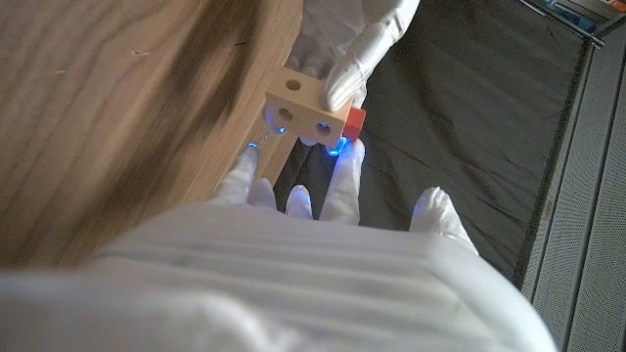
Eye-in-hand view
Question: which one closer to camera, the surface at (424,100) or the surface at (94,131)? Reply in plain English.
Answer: The surface at (424,100) and the surface at (94,131) differ in depth, and the closer of them is the surface at (94,131).

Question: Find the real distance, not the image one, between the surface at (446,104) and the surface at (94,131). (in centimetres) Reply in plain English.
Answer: The distance of the surface at (446,104) from the surface at (94,131) is about 87 centimetres.

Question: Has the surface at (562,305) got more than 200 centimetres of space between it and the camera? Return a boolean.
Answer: False

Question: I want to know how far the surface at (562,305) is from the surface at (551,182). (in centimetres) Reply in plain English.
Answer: Taking depth into account, the surface at (562,305) and the surface at (551,182) are 80 centimetres apart.

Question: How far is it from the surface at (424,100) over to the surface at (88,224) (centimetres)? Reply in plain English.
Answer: The surface at (424,100) and the surface at (88,224) are 84 centimetres apart.

